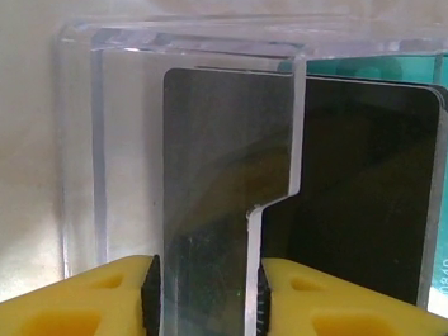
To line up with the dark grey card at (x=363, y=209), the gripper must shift right.
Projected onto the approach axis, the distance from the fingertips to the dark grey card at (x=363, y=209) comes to six millimetres.
